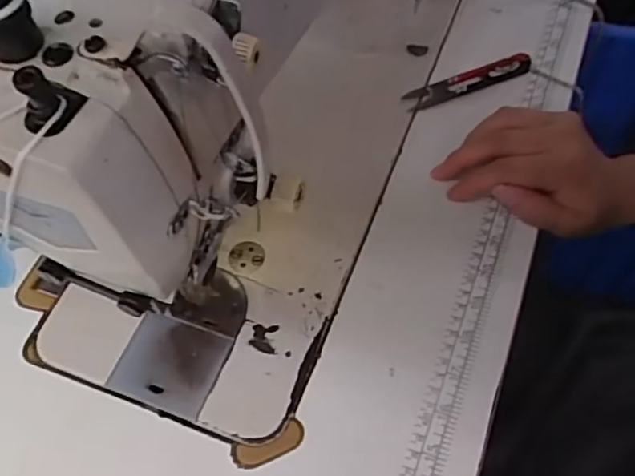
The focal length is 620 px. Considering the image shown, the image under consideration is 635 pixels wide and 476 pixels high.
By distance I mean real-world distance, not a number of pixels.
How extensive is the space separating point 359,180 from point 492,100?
0.420 feet

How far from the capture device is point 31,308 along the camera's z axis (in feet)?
1.390

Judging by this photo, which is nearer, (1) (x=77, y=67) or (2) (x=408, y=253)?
(1) (x=77, y=67)

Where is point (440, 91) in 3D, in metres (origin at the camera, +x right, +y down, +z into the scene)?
(0.100, -0.118, 0.502)

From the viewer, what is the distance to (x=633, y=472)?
49.0 centimetres

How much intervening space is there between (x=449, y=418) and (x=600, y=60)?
1.464 ft

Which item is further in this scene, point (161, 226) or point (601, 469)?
point (601, 469)

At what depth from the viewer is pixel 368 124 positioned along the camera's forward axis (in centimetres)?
50.5

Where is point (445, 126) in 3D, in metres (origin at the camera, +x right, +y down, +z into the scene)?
(0.100, -0.088, 0.486)

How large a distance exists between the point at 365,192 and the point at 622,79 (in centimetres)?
37.1

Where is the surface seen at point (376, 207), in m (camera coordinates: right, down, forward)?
(0.043, -0.023, 0.453)

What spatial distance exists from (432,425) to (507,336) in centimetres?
7.4

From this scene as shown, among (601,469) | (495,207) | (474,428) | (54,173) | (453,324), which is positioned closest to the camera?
(54,173)

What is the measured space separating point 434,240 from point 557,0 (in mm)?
274

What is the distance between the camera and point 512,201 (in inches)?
16.72

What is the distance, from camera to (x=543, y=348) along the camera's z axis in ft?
1.846

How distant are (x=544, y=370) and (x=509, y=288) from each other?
18.4 cm

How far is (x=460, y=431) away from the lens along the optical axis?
36.5 cm

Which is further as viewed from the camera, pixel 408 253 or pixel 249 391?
pixel 408 253

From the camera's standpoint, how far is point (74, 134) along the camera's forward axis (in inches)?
8.41

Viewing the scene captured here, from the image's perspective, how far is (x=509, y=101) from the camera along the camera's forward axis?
0.498m

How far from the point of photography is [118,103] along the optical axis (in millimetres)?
222

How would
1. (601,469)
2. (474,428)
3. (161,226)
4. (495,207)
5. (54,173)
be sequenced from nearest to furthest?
(54,173) → (161,226) → (474,428) → (495,207) → (601,469)
